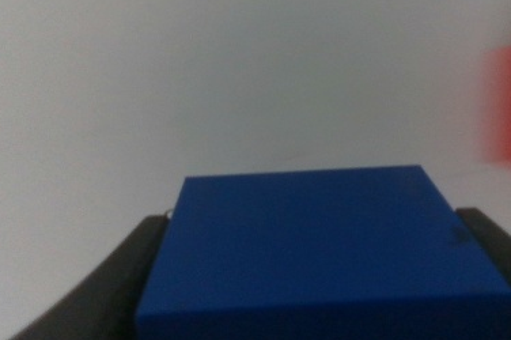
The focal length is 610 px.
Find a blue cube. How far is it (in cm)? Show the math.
Location: (320, 257)
Endpoints: (156, 257), (485, 255)
Size in pixels = √((485 − 156)² + (257 − 255)²) = 329 px
True size ≈ 5.3 cm
Distance = focal length × true size ÷ size in pixels = 610 × 5.3 ÷ 329 = 9.8 cm
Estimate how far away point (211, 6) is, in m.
0.259
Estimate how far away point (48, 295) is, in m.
0.260
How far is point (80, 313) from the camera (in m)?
0.084
